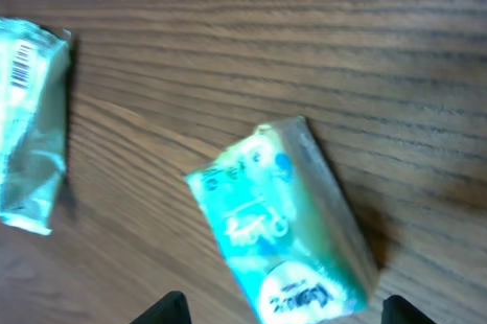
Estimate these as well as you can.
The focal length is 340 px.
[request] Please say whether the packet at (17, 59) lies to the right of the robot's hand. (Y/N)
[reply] N
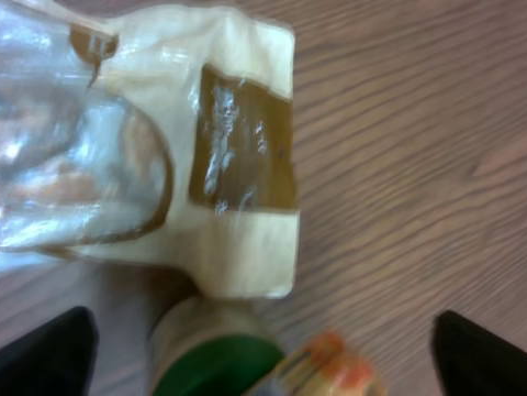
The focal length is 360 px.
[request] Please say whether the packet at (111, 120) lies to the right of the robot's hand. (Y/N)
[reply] N
